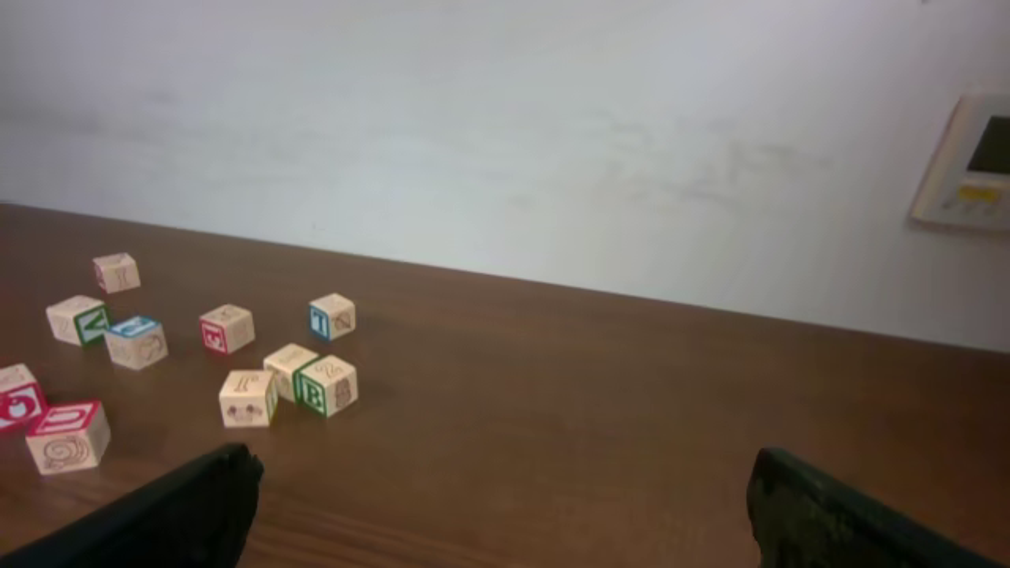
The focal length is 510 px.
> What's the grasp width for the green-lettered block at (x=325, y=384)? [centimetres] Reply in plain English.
To grasp the green-lettered block at (x=325, y=384), the gripper must open about 5.1 centimetres.
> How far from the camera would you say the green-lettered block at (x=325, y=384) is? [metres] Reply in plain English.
From where the picture was taken, the green-lettered block at (x=325, y=384) is about 0.377 metres away.
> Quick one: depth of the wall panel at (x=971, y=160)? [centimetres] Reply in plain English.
The z-distance from the camera to the wall panel at (x=971, y=160) is 50.5 centimetres.
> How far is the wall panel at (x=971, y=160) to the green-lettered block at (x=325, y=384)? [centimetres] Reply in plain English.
The Euclidean distance from the wall panel at (x=971, y=160) to the green-lettered block at (x=325, y=384) measures 64.2 centimetres.
